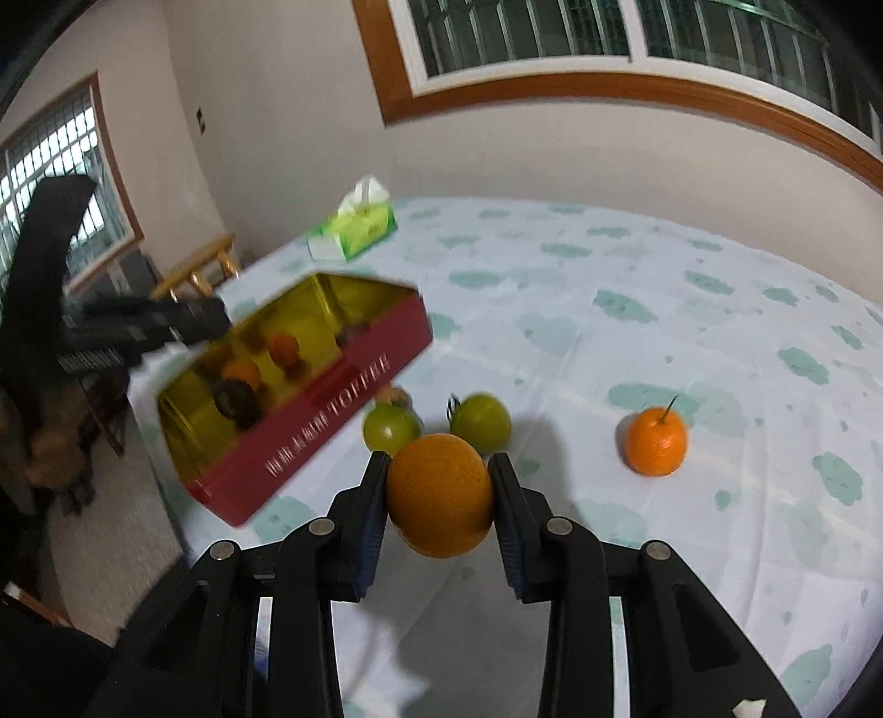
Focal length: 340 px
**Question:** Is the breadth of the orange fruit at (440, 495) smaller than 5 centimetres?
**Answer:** yes

